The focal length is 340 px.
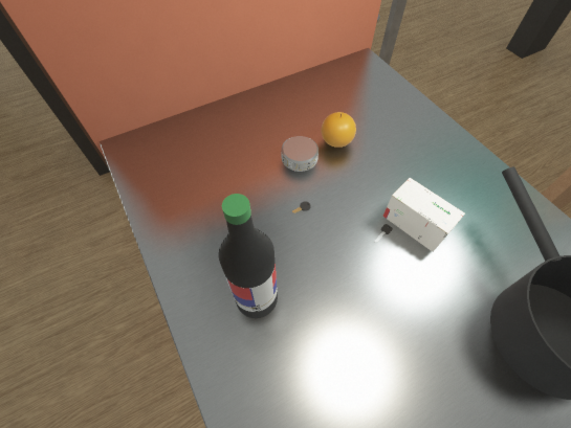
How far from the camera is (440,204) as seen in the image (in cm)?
64.0

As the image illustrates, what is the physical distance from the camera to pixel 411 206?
0.637 metres

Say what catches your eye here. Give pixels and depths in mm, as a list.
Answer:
- box (422,214): 628 mm
- pot (565,317): 595 mm
- can (300,153): 767 mm
- bottle (247,260): 429 mm

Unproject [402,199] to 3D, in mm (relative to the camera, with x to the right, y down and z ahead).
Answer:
(224, -28, 647)

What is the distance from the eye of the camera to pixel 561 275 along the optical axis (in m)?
0.589

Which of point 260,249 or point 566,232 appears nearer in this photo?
point 260,249

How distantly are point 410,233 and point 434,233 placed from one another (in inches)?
2.31

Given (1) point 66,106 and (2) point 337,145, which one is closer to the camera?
(2) point 337,145

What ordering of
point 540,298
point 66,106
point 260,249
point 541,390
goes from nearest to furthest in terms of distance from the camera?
point 260,249
point 541,390
point 540,298
point 66,106

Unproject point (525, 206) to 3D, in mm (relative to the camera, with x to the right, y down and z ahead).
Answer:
(408, -12, 574)

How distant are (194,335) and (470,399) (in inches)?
18.10

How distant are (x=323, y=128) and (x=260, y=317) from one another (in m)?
0.445

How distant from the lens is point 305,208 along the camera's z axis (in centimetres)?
72.4

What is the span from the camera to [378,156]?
2.649 feet

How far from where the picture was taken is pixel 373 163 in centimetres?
79.5

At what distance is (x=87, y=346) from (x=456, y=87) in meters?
2.448

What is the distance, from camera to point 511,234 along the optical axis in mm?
691

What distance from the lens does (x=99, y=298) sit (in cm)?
144.4
